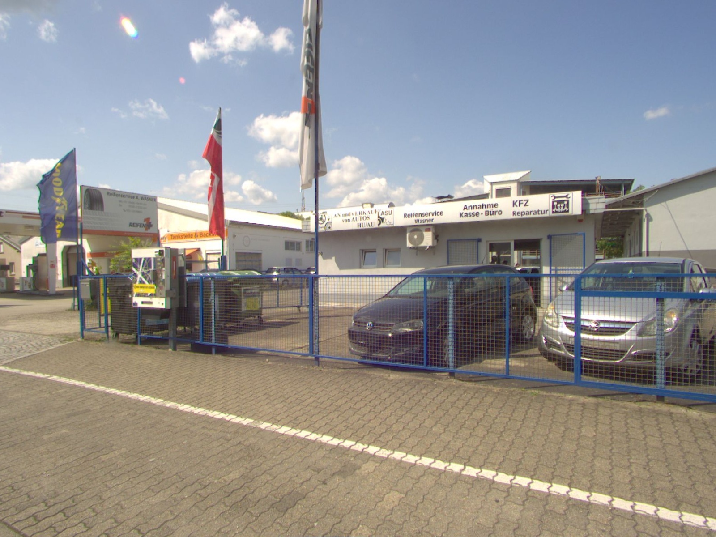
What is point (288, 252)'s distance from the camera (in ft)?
117

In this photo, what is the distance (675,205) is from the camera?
92.6 ft

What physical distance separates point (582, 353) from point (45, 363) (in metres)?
7.66

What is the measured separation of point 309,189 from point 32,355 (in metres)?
5.67

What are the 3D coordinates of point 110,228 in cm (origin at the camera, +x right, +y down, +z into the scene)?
(-562, -87, 970)

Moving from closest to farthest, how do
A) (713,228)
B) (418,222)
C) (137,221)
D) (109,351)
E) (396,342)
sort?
(396,342) → (109,351) → (137,221) → (418,222) → (713,228)

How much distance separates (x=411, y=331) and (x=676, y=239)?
29.4 metres

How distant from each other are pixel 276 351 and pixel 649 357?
5.47 meters

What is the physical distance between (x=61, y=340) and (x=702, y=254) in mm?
32826

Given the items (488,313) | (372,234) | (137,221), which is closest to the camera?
(488,313)

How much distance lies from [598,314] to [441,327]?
6.17 feet

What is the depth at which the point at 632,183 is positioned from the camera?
228 ft

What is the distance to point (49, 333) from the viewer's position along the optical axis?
32.5 feet

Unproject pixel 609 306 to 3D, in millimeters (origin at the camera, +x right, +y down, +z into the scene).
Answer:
(3006, 442, 5445)

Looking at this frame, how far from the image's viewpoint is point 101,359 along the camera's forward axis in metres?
6.80

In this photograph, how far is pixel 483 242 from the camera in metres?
14.4

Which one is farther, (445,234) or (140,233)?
(445,234)

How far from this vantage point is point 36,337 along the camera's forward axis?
9.17 metres

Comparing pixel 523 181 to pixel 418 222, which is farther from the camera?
pixel 523 181

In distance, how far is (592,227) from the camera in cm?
1301

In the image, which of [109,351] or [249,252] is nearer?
[109,351]

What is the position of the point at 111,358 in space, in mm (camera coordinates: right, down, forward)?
(-4001, 1407, 6878)

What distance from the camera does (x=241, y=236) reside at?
30675 mm
